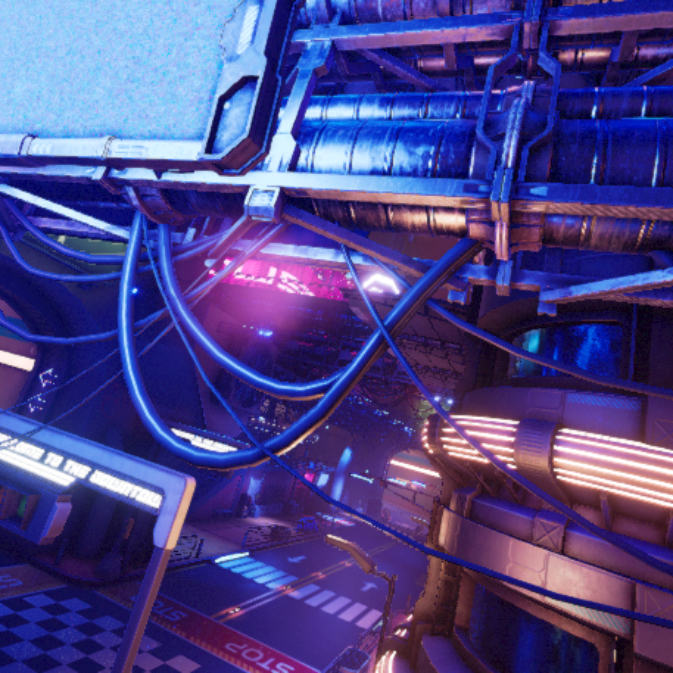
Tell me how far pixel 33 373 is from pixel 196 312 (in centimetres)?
1051

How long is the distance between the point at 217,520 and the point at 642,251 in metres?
42.0

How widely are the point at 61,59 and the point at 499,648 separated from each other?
10.8 m

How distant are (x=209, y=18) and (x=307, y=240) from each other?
3361 millimetres

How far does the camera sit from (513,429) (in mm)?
7646

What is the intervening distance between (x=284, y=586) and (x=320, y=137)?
30019 mm

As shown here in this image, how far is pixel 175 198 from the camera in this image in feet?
21.3

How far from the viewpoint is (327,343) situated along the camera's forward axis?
133 feet

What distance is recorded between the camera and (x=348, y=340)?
39854 mm

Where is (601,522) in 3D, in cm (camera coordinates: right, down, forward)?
(394, 270, 734)

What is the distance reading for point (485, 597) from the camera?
29.1 ft

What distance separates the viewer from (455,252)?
518cm

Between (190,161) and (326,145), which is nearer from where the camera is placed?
(190,161)

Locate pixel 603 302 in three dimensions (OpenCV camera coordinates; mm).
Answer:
(4504, -615, 7895)

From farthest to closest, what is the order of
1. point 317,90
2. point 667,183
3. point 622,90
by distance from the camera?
1. point 317,90
2. point 622,90
3. point 667,183

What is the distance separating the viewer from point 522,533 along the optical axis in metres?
7.93

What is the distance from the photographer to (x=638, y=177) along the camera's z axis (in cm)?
413

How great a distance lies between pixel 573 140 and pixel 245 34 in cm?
350

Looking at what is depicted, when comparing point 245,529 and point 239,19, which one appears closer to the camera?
point 239,19

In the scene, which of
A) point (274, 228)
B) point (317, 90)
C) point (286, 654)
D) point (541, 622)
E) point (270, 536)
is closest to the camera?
point (274, 228)

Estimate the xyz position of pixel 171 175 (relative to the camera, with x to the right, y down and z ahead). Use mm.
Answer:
(-2022, -1992, 5602)

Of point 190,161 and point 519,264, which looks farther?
point 519,264

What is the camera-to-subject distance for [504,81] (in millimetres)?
8009
